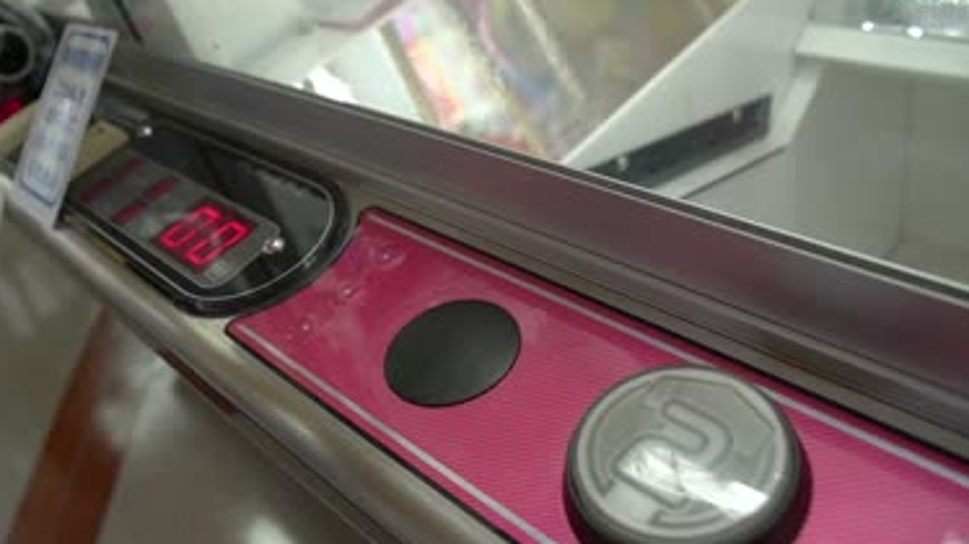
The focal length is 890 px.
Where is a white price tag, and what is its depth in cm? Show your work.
Position in the image: (63, 120)
Endpoints: (34, 216), (91, 27)
Size in pixels = sqrt((91 - 34)**2 + (216 - 27)**2) = 197 px
Actual size ~ 9.9 cm
Distance = focal length * actual size / size in pixels = 890 * 9.9 / 197 = 44.7 cm
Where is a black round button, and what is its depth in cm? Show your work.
Position in the image: (685, 477)
Endpoints: (568, 472), (807, 485)
Size in pixels = sqrt((807 - 568)**2 + (485 - 472)**2) = 239 px
Actual size ~ 5.8 cm
Distance = focal length * actual size / size in pixels = 890 * 5.8 / 239 = 21.6 cm
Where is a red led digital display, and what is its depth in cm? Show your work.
Position in the image: (203, 234)
Endpoints: (159, 247), (252, 224)
Size in pixels = sqrt((252 - 159)**2 + (247 - 224)**2) = 96 px
Actual size ~ 3.9 cm
Distance = focal length * actual size / size in pixels = 890 * 3.9 / 96 = 36.2 cm
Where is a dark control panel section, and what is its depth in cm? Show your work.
Position in the image: (208, 218)
Endpoints: (76, 182), (332, 252)
Size in pixels = sqrt((332 - 76)**2 + (252 - 182)**2) = 265 px
Actual size ~ 11.0 cm
Distance = focal length * actual size / size in pixels = 890 * 11.0 / 265 = 36.9 cm
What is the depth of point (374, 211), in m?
0.34
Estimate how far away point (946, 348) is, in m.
0.22
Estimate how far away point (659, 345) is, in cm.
26.0
